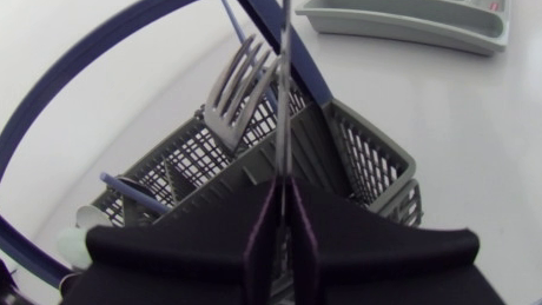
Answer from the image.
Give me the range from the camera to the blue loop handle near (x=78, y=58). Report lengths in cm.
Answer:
7.6 centimeters.
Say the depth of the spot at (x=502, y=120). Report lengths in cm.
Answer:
19.3 centimeters.
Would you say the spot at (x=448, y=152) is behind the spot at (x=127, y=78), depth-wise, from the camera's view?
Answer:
Nope.
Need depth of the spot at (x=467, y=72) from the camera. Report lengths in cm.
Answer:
24.9 centimeters.
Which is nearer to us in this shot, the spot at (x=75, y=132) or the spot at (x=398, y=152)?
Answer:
The spot at (x=398, y=152).
